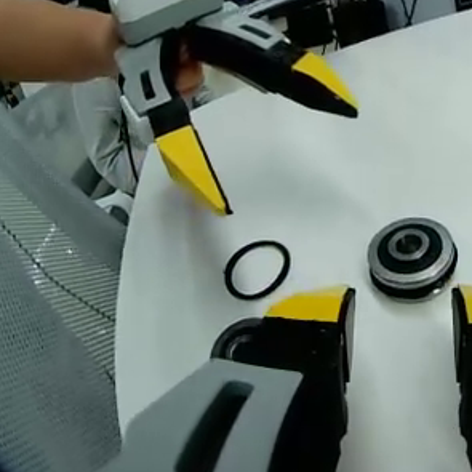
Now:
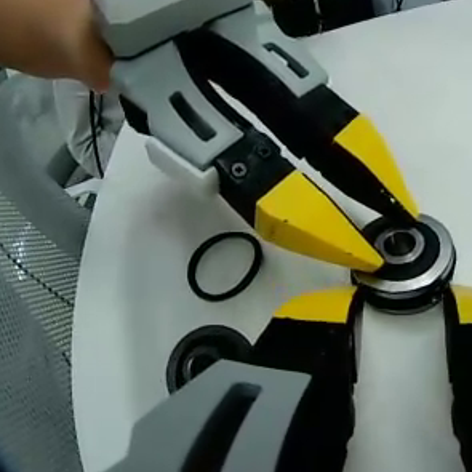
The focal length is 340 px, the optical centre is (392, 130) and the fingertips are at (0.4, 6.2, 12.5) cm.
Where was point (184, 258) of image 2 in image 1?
[220, 263]
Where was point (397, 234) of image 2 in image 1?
[407, 236]
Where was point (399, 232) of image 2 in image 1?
[409, 234]
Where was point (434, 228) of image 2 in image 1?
[438, 230]
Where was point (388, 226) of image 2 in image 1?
[400, 229]
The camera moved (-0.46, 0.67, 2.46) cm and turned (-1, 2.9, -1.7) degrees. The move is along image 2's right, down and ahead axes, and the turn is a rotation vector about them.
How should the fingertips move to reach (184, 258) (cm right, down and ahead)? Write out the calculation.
In image 1: (220, 263)
Lens distortion: too large to triangulate
Depth by eye ≈ 15.2 cm
Right of the camera ≈ -11.4 cm
Down from the camera ≈ 7.1 cm
From the fingertips = (right, down, depth) - fingertips = (-11.4, 7.1, 15.2) - (0.4, 6.2, 12.5) = (-11.8, 0.9, 2.7) cm
Between the fingers? no
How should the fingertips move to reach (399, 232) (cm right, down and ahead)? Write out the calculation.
In image 1: (409, 234)
Lens distortion: too large to triangulate
Depth by eye ≈ 13.1 cm
Right of the camera ≈ 0.3 cm
Down from the camera ≈ 4.1 cm
From the fingertips = (right, down, depth) - fingertips = (0.3, 4.1, 13.1) - (0.4, 6.2, 12.5) = (-0.1, -2.1, 0.6) cm
Between the fingers? no
